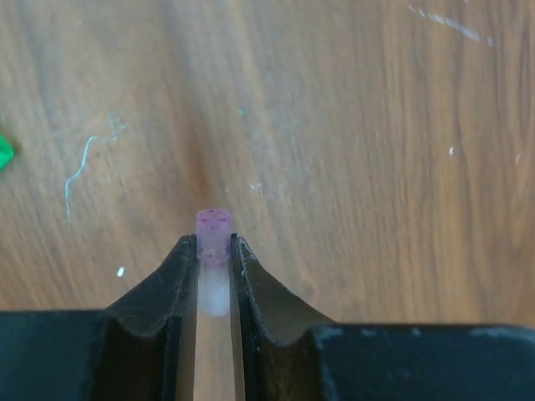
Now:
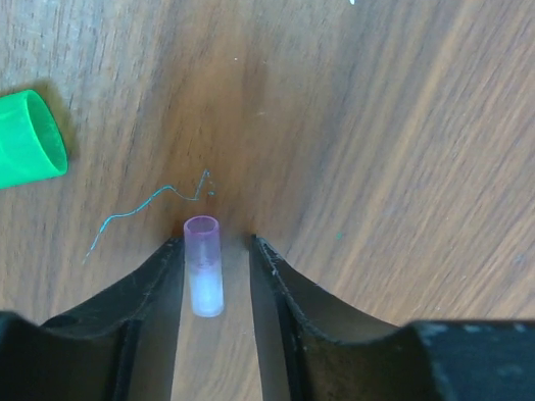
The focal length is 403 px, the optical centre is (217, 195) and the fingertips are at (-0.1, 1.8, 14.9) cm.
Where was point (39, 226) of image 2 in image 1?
[25, 214]
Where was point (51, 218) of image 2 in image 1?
[29, 204]
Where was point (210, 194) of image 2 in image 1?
[123, 127]
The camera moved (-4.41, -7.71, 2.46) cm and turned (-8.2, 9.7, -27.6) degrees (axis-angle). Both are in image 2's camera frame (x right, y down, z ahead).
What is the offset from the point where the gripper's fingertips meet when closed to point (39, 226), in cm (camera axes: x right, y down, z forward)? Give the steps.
In image 1: (25, 214)
Lens distortion: small
Without the rotation = (25, 214) rotated by (8.2, -9.7, 27.6) degrees = (-40, 37)
Disparity in y = 37 − 226 = -189 px
Pixels from centre = 37 − 195 = -158 px
Depth = (focal length × move down − pixels from centre × move ahead) ÷ disparity = (403 × (-7.71) − (-158) × 2.46) ÷ (-189) = (-3107.13 − (-388.68)) ÷ (-189) = -2718.45 ÷ (-189) = 14.4 cm
Right of the camera = (x − centre x) × depth ÷ focal length = (39 − 217) × 14.4 ÷ 403 = -6.4 cm
Down from the camera = (y − centre y) × depth ÷ focal length = (226 − 195) × 14.4 ÷ 403 = 1.1 cm
From the fingertips = (right, down, depth) − fingertips = (-6.4, 1.1, 14.4) − (-0.1, 1.8, 14.9) = (-6.3, -0.7, -0.5) cm
Between the fingers? no
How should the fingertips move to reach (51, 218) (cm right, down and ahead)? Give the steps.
In image 1: (29, 204)
Lens distortion: small
Without the rotation = (29, 204) rotated by (8.2, -9.7, 27.6) degrees = (-31, 29)
Disparity in y = 29 − 218 = -189 px
Pixels from centre = 29 − 195 = -166 px
Depth = (focal length × move down − pixels from centre × move ahead) ÷ disparity = (403 × (-7.71) − (-166) × 2.46) ÷ (-189) = (-3107.13 − (-408.36)) ÷ (-189) = -2698.77 ÷ (-189) = 14.3 cm
Right of the camera = (x − centre x) × depth ÷ focal length = (51 − 217) × 14.3 ÷ 403 = -5.9 cm
Down from the camera = (y − centre y) × depth ÷ focal length = (218 − 195) × 14.3 ÷ 403 = 0.8 cm
From the fingertips = (right, down, depth) − fingertips = (-5.9, 0.8, 14.3) − (-0.1, 1.8, 14.9) = (-5.8, -1.0, -0.6) cm
Between the fingers? no
